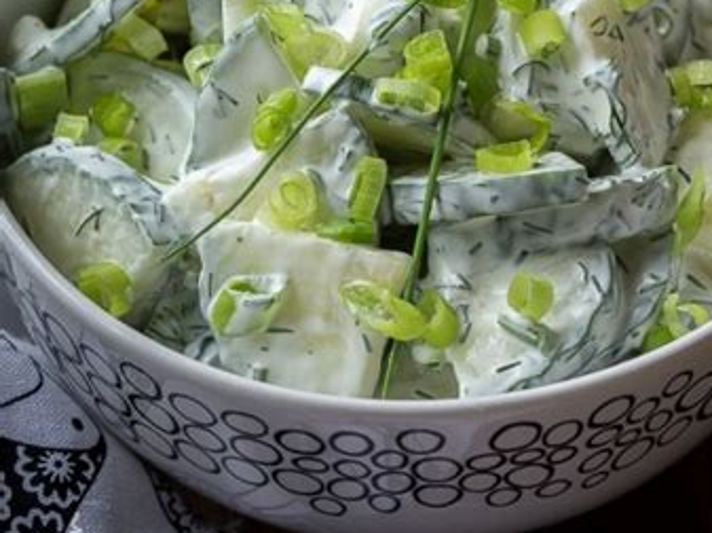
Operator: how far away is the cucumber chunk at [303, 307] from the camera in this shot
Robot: ~44.6 cm
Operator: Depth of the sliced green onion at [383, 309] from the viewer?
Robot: ~44.4 cm
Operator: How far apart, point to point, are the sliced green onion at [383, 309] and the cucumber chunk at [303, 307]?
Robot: ~1.3 cm
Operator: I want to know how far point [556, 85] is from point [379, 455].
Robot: ~7.2 cm
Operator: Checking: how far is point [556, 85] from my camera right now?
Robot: ~46.9 cm
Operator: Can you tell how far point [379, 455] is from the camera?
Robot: ~43.8 cm
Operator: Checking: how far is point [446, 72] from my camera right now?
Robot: ~46.2 cm
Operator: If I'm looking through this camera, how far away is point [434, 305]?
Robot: ~44.9 cm
